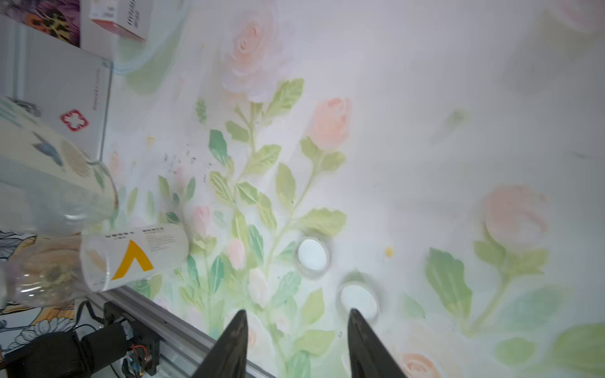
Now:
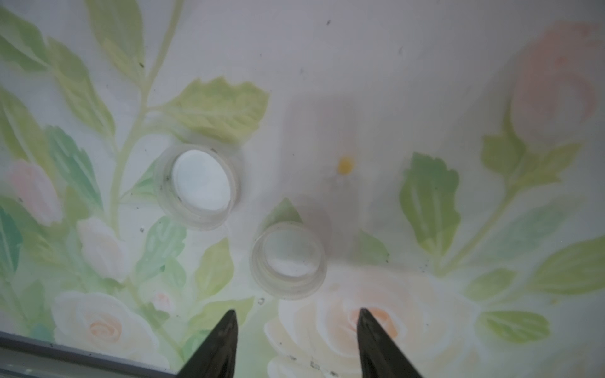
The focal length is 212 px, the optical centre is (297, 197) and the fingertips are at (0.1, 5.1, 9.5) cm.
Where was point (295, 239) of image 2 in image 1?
[361, 293]
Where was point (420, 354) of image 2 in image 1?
out of view
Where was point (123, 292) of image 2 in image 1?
[262, 314]
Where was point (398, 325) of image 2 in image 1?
[442, 374]
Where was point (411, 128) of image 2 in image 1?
[425, 234]
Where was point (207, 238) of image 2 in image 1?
[311, 286]
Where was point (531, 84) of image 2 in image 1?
[496, 214]
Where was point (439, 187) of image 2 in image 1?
[451, 269]
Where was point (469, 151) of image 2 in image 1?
[466, 249]
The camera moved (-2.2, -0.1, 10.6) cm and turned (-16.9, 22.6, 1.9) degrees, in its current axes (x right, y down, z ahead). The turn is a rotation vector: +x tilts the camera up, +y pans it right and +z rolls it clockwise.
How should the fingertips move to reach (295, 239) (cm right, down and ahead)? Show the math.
Match in image 1: (361, 293)
Lens distortion: small
With the camera's turn undone = (361, 293) rotated by (16.9, -22.6, -1.9) degrees = (275, 221)
Shift in x = 275 − 295 = -20 px
Pixels from centre = 275 − 297 = -22 px
Depth = (focal length × move right − pixels from centre × move ahead) / shift = (212 × (-2.2) − (-22) × 10.6) / (-20) = (-466.4 − (-233.2)) / (-20) = -233.2 / (-20) = 11.7 cm
Right of the camera = (x − centre x) × depth / focal length = (295 − 297) × 11.7 / 212 = -0.1 cm
Down from the camera = (y − centre y) × depth / focal length = (239 − 197) × 11.7 / 212 = 2.3 cm
Offset = (right, down, depth) − fingertips = (-0.1, 2.3, 11.7) − (0.1, 5.1, 9.5) = (-0.2, -2.8, 2.2) cm
Between the fingers? no
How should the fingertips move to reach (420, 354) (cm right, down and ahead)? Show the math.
Match in image 1: out of view, so can't triangulate
Depth by eye ≈ 13.4 cm
Right of the camera ≈ 7.9 cm
Down from the camera ≈ 9.3 cm
Offset = (right, down, depth) − fingertips = (7.9, 9.3, 13.4) − (0.1, 5.1, 9.5) = (7.8, 4.2, 3.9) cm
Between the fingers? no
